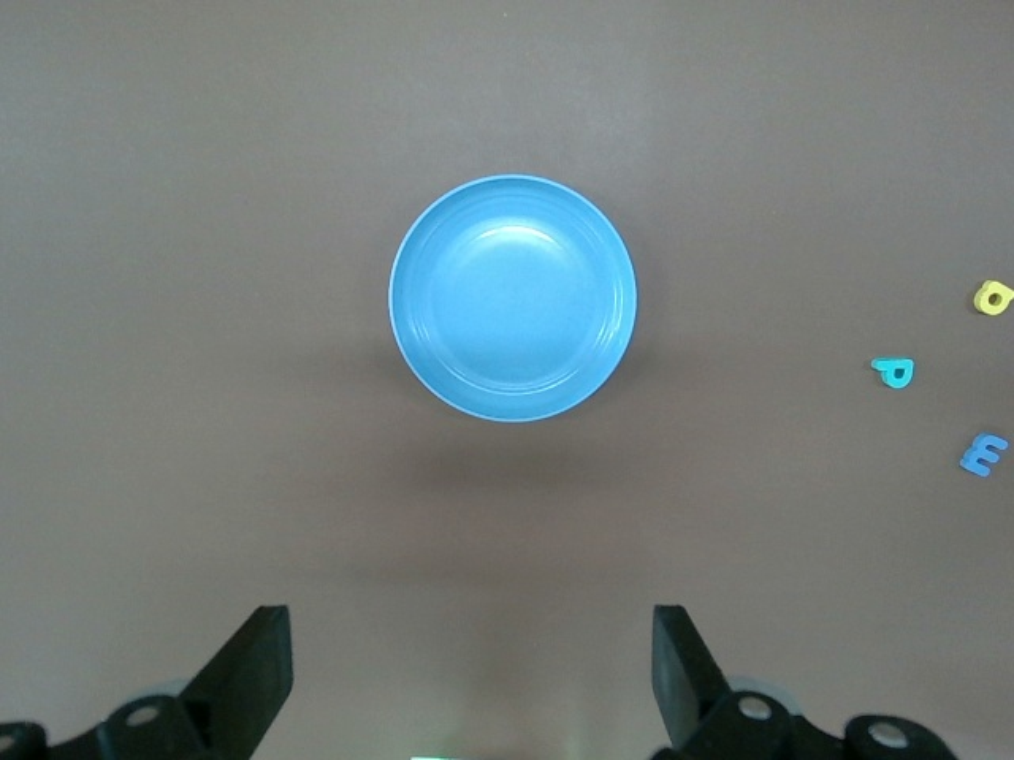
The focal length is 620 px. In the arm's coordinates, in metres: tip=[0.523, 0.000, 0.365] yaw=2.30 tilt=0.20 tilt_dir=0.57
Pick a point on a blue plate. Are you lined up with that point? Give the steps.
Blue plate: at (512, 300)
Where the gripper would land: (513, 336)
Offset right in the image ≈ -0.001 m
Offset up in the image ≈ 0.030 m
Image right, in the arm's axes = (cos(yaw), sin(yaw)) = (cos(2.30), sin(2.30)) = (-0.666, 0.746)
Image up, in the arm's axes = (-sin(yaw), cos(yaw)) = (-0.746, -0.666)
Move = offset right × image right + offset up × image up = -0.001 × (-0.666, 0.746) + 0.030 × (-0.746, -0.666) = (-0.022, -0.021) m
New position = tip + move = (0.523, 0.000) + (-0.022, -0.021) = (0.501, -0.021) m
Distance to move = √((-0.022)² + (-0.021)²) = 0.030 m
Lined up (within 0.02 m)? 0.030 ≥ 0.02, so no
